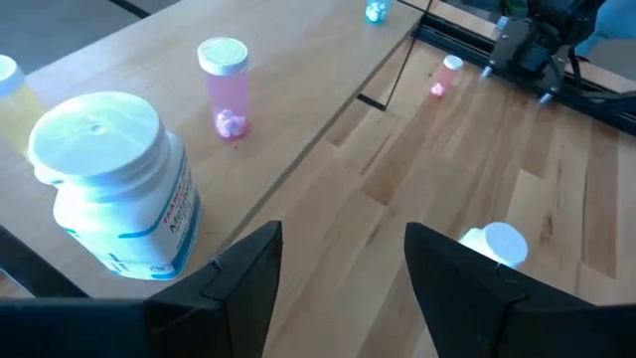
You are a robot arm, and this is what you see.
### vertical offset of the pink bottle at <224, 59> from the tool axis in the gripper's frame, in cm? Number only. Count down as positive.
-5.8

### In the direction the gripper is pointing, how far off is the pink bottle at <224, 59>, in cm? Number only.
8.8

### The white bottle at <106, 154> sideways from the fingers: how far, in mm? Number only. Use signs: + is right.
-79

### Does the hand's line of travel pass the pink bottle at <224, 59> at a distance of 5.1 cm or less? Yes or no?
No

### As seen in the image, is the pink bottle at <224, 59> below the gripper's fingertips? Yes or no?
No

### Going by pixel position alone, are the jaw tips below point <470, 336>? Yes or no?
No

